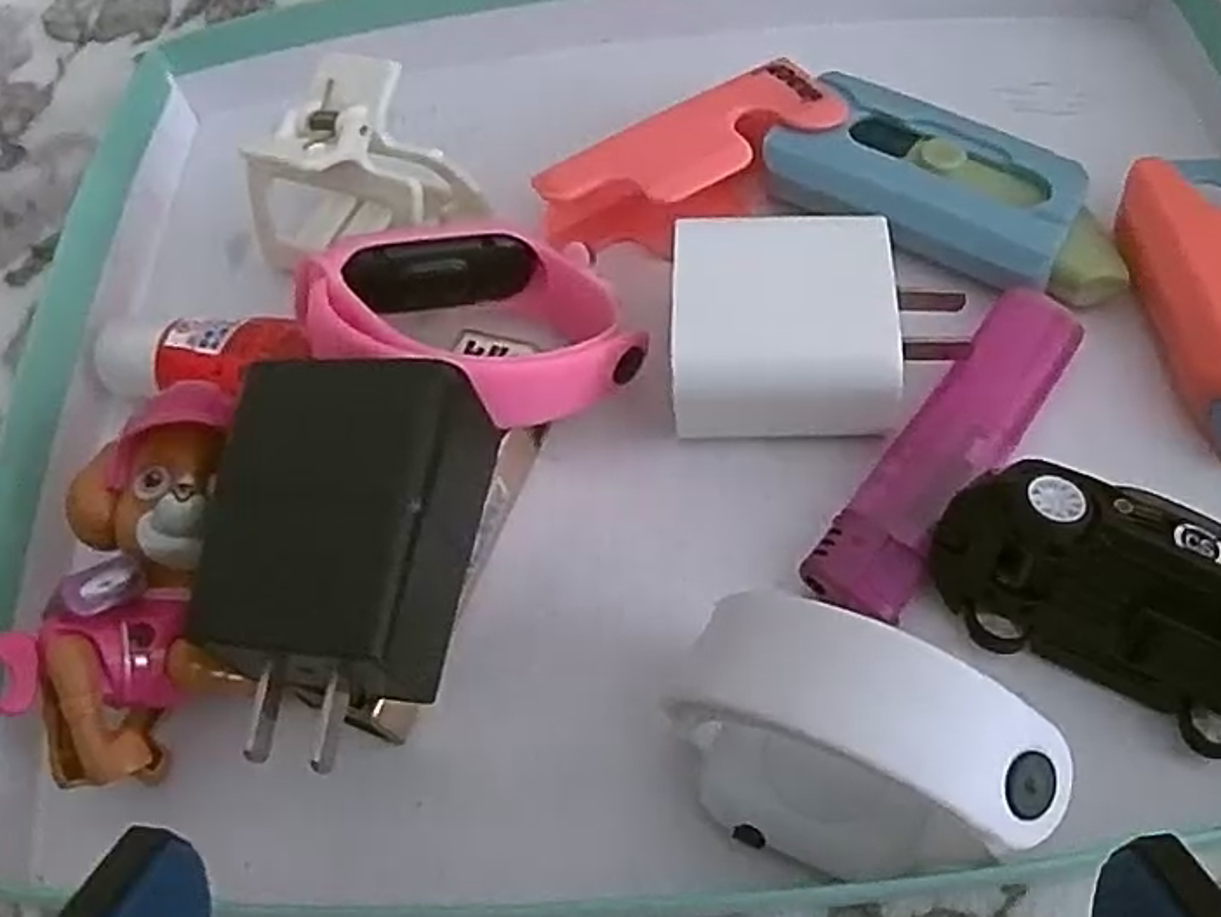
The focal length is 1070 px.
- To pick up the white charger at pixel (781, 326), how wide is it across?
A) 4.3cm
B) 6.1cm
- A)
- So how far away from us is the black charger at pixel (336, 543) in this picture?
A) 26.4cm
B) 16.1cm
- B)
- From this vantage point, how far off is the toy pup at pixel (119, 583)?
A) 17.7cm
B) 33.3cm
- A)
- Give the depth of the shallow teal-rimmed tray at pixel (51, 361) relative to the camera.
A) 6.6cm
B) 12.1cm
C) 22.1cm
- C)
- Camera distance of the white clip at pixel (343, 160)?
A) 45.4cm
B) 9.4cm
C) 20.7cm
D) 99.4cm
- C)
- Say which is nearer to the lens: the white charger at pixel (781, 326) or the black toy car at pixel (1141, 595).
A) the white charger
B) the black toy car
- B)
